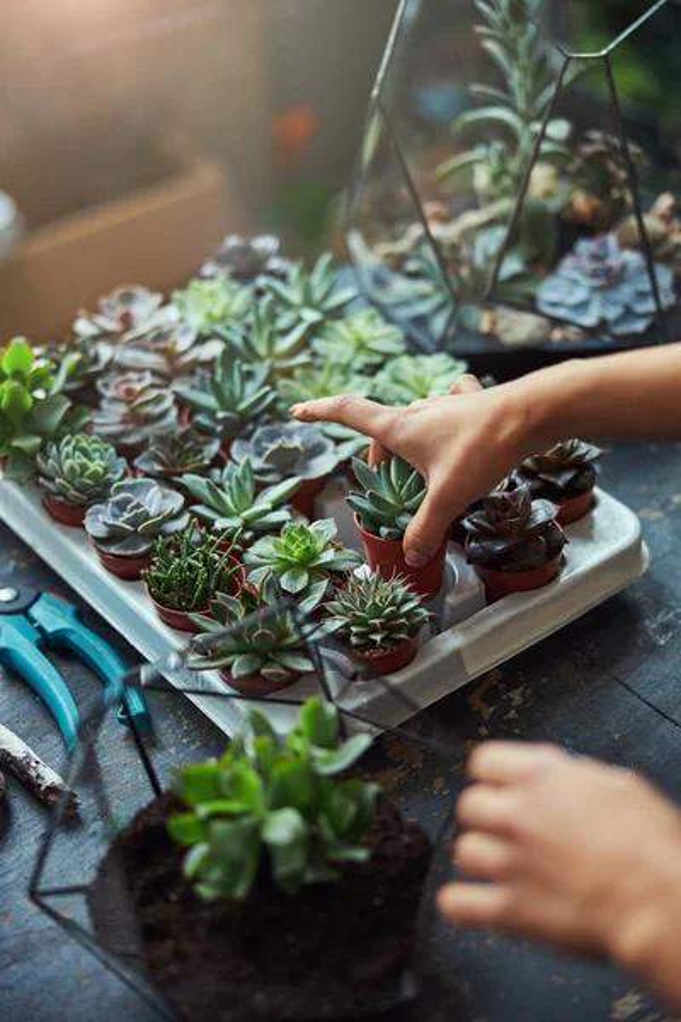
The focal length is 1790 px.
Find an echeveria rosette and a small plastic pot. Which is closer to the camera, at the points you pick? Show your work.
Echeveria rosette: pixel (605, 288), depth ≈ 132.2 cm
Small plastic pot: pixel (518, 579), depth ≈ 108.9 cm
Compare the depths: 108.9 < 132.2
Closer to the camera: small plastic pot
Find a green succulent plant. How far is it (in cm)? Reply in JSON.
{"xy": [274, 808], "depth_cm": 85.5}
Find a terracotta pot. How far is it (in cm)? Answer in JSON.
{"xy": [399, 566], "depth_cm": 107.4}
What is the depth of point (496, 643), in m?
1.08
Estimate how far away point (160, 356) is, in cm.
126.0
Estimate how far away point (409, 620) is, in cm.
103.0
